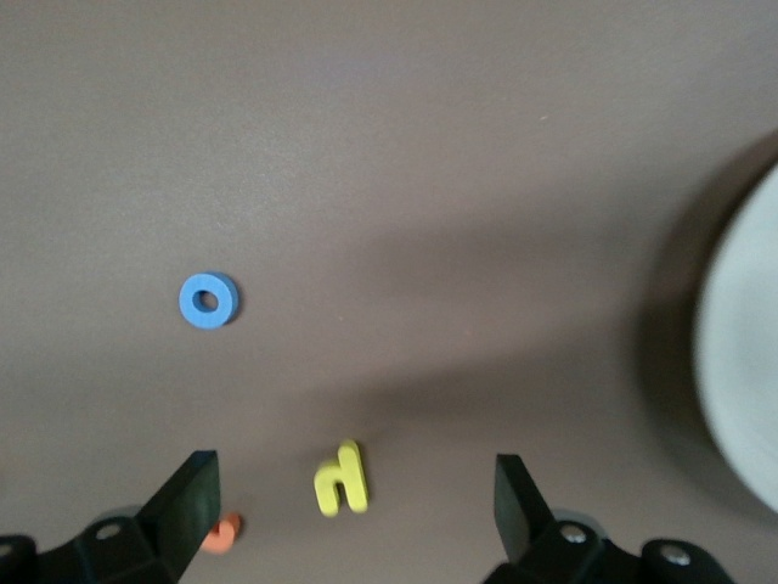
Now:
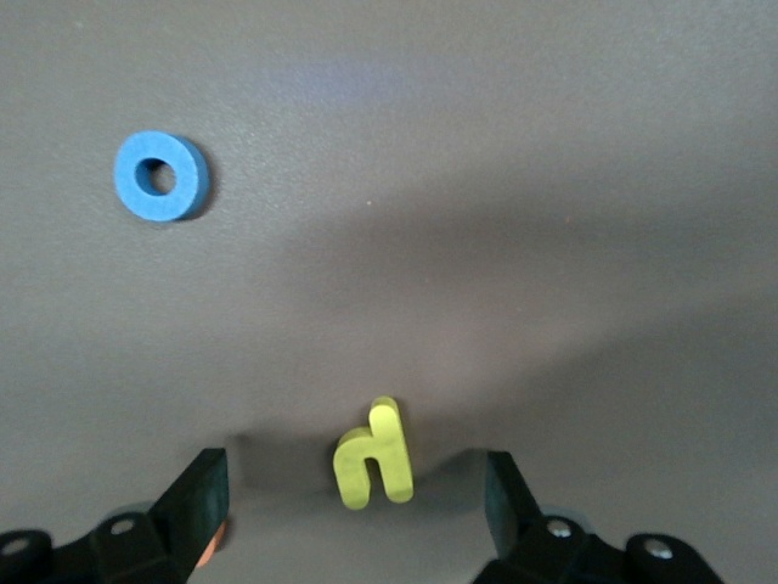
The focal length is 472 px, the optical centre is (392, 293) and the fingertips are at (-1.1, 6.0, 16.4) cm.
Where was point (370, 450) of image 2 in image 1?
[338, 476]
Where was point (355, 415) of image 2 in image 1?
[329, 451]
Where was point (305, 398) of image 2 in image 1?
[296, 439]
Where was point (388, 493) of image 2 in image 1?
[351, 506]
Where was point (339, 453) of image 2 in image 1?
[318, 478]
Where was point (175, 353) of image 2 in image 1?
[211, 410]
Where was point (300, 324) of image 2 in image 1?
[294, 390]
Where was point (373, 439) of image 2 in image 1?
[340, 468]
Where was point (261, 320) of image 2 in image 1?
[269, 388]
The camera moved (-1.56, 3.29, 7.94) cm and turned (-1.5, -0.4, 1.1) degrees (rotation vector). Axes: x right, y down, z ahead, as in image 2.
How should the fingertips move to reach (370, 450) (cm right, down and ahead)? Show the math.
Same point in image 1: (338, 476)
Lens distortion: small
Without the rotation = (338, 476) rotated by (1.5, 0.4, -1.1) degrees = (345, 463)
Shift in x = 345 - 370 = -25 px
Pixels from centre = 345 - 392 = -47 px
Depth = (focal length * move right - pixels from centre * move ahead) / shift = (472 * (-1.56) - (-47) * 7.94) / (-25) = (-736.32 - (-373.18)) / (-25) = -363.14 / (-25) = 14.5 cm
Right of the camera = (x - centre x) * depth / focal length = (370 - 392) * 14.5 / 472 = -0.7 cm
Down from the camera = (y - centre y) * depth / focal length = (450 - 293) * 14.5 / 472 = 4.8 cm
Offset = (right, down, depth) - fingertips = (-0.7, 4.8, 14.5) - (-1.1, 6.0, 16.4) = (0.4, -1.2, -1.9) cm
Between the fingers? maybe
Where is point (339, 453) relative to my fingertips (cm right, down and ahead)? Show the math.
Same point in image 1: (318, 478)
Lens distortion: small
Without the rotation = (318, 478) rotated by (1.5, 0.4, -1.1) degrees = (325, 465)
Shift in x = 325 - 339 = -14 px
Pixels from centre = 325 - 392 = -67 px
Depth = (focal length * move right - pixels from centre * move ahead) / shift = (472 * (-1.56) - (-67) * 7.94) / (-14) = (-736.32 - (-531.98)) / (-14) = -204.34 / (-14) = 14.6 cm
Right of the camera = (x - centre x) * depth / focal length = (339 - 392) * 14.6 / 472 = -1.6 cm
Down from the camera = (y - centre y) * depth / focal length = (453 - 293) * 14.6 / 472 = 4.9 cm
Offset = (right, down, depth) - fingertips = (-1.6, 4.9, 14.6) - (-1.1, 6.0, 16.4) = (-0.5, -1.1, -1.8) cm
Between the fingers? maybe
